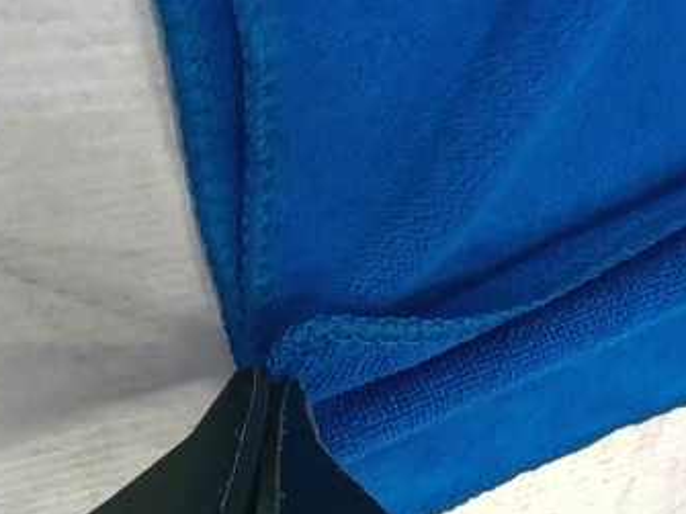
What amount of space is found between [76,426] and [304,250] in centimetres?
5.5

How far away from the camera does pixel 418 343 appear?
0.17 metres

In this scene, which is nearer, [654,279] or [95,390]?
[95,390]

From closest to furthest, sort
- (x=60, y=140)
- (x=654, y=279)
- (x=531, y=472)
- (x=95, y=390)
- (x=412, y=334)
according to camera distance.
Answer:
(x=60, y=140) < (x=95, y=390) < (x=412, y=334) < (x=654, y=279) < (x=531, y=472)

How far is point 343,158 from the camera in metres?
0.15

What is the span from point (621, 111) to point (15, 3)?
0.12 meters

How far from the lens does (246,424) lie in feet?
0.37

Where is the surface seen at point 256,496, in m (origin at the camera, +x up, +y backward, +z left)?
(-0.026, -0.087, 0.009)

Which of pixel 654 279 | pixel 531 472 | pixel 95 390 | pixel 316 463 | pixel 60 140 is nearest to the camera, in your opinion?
pixel 316 463

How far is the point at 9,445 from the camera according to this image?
0.14m

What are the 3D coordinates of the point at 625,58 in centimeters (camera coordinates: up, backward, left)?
(4.0, -17.0, -5.8)

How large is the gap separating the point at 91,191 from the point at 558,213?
10.1 cm

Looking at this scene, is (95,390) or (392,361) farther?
(392,361)

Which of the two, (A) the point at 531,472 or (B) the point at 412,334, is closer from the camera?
(B) the point at 412,334

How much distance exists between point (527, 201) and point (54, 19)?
0.10 metres

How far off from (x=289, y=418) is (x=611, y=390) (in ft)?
0.43

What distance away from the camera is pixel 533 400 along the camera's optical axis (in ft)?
0.67

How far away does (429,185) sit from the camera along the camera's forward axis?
0.16 m

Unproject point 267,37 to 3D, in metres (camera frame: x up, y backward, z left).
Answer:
(0.035, -0.129, 0.012)

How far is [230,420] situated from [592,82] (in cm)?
10.4

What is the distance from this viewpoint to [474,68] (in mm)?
151

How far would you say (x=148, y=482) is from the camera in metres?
0.09

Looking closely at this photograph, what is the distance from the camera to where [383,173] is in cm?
15.2
